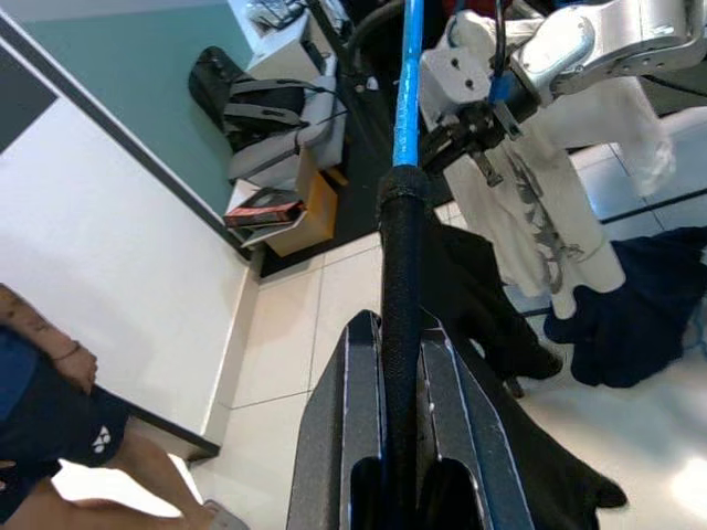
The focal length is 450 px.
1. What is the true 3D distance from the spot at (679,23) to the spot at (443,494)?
41.2 cm.
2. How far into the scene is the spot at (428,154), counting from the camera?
37.1 cm.
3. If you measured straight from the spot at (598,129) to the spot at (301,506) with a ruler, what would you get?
69.1 cm.
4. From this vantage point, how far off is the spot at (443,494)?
6.5 cm.
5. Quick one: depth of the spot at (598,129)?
61.8 cm.
